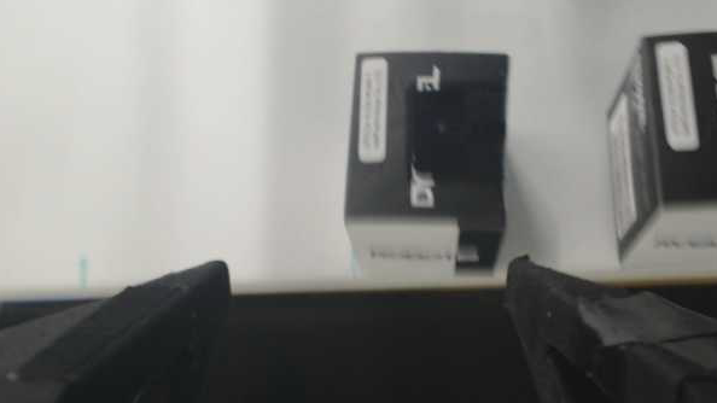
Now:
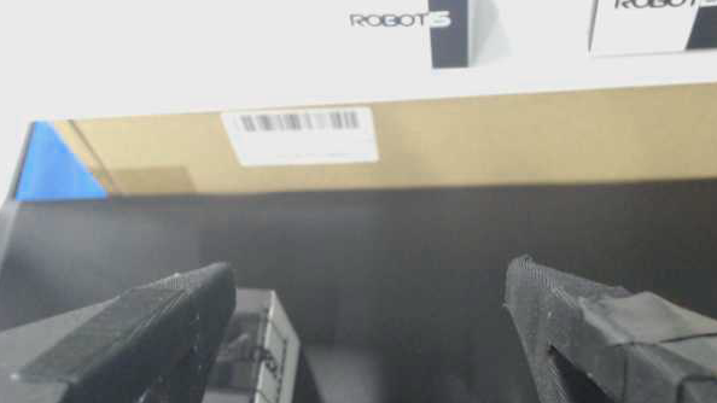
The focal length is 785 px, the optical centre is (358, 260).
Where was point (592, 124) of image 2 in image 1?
hidden
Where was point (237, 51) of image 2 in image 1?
[243, 251]
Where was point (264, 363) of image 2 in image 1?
out of view
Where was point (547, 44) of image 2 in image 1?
[576, 248]
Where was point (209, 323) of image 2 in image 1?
on the gripper
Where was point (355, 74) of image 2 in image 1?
[372, 278]
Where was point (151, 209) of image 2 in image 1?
hidden
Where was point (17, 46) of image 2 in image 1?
out of view
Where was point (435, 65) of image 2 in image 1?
[458, 275]
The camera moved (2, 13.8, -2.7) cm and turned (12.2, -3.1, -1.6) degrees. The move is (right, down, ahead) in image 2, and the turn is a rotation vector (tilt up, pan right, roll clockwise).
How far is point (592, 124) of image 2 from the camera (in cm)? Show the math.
In image 1: hidden, so can't triangulate
Estimated depth ≈ 35.4 cm
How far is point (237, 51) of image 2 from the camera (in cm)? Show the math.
In image 1: (243, 251)
Lens distortion: small
Corrected for the turn = (243, 251) rotated by (-12.2, 3.1, 1.6) degrees = (282, 417)
Shift in y = 417 - 51 = 366 px
Pixels from centre = 417 - 260 = 157 px
Depth = (focal length · move down - pixels from centre · move ahead) / shift = (785 · 13.8 - 157 · (-2.7)) / 366 = (10833 - (-423.9)) / 366 = 11256.9 / 366 = 30.8 cm
